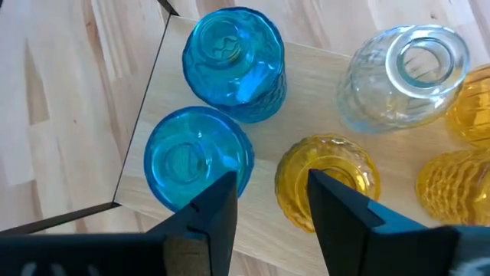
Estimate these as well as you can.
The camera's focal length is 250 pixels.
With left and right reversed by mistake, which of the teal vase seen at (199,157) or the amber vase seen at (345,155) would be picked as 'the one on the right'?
The teal vase.
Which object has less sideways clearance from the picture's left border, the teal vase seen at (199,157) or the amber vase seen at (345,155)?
The teal vase.
